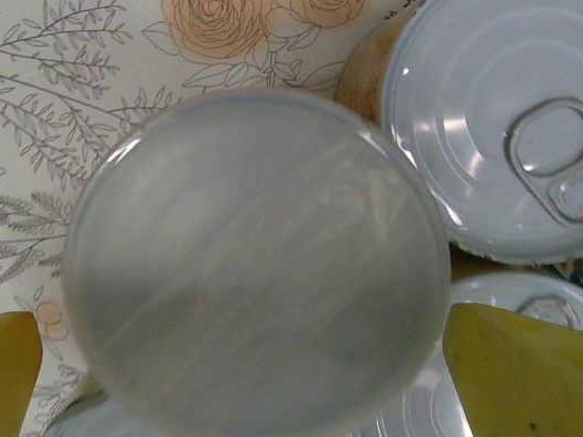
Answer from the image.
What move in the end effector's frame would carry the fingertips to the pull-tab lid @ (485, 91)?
right by 5.7 centimeters; up by 4.5 centimeters; forward by 2.9 centimeters
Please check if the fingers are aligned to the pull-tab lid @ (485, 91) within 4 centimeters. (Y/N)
N
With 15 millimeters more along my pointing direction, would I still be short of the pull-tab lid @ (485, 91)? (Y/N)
Y
